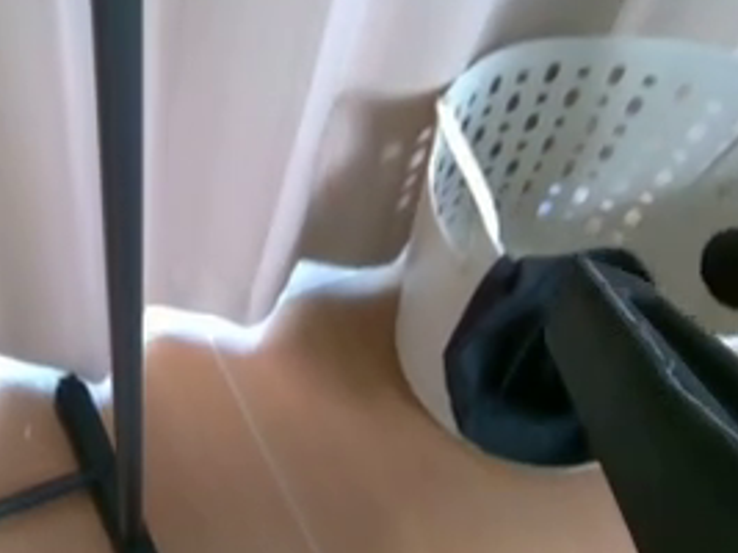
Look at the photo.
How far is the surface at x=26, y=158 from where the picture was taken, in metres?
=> 0.69 metres
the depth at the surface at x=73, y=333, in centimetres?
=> 91 centimetres
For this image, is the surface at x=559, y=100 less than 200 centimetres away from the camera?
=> yes
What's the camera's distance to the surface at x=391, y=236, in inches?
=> 44 inches
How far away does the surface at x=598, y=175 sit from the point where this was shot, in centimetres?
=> 116 centimetres
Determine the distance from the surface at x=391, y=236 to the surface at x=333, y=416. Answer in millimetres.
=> 225 millimetres
